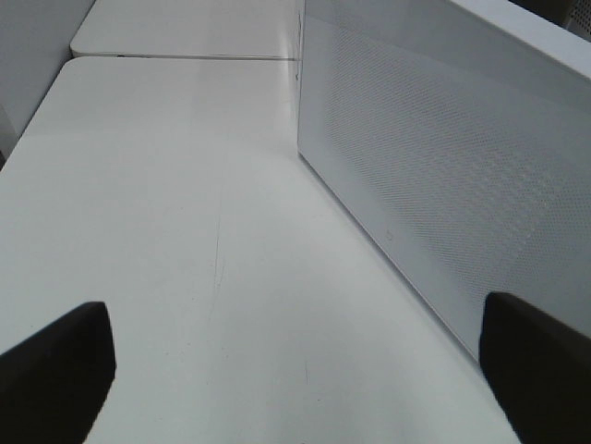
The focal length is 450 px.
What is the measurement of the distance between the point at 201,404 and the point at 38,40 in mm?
528

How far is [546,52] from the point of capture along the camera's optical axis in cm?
23.1

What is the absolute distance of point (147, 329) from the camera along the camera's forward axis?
0.398m

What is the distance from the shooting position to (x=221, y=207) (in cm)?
49.6

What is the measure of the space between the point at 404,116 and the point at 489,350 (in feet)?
0.848

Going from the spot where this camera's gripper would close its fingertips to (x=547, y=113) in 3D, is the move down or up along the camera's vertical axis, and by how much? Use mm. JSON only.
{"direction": "up", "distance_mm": 78}

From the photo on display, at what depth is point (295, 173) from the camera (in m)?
0.536

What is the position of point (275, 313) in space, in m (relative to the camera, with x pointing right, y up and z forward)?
(-0.016, -0.100, 0.411)

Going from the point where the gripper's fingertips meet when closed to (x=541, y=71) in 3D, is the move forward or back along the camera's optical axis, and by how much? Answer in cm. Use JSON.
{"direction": "forward", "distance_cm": 11.6}

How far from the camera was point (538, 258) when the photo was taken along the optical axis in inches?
11.12

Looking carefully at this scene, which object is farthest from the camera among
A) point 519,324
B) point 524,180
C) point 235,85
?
point 235,85

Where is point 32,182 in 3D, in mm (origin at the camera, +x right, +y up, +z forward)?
(-293, 22, 516)

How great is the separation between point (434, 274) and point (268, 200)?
198mm

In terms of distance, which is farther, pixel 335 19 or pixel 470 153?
pixel 335 19

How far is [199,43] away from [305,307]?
499 millimetres

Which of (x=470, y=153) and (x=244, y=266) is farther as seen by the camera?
(x=244, y=266)

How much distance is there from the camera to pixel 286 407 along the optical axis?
1.166 ft

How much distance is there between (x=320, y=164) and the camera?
51.3 centimetres

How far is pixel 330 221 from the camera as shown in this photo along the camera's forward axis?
48.7 centimetres

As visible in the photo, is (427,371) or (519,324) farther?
(427,371)

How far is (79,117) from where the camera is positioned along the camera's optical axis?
1.960 feet

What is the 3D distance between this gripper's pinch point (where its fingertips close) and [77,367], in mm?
52

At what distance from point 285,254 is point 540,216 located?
24.4 cm

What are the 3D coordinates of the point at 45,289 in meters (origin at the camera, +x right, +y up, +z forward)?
(-0.227, -0.081, 0.422)

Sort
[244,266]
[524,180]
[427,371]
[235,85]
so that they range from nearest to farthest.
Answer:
[524,180]
[427,371]
[244,266]
[235,85]

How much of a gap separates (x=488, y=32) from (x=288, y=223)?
0.279 meters

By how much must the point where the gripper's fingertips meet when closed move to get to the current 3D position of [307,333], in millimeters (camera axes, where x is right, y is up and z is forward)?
(12, -83, 278)
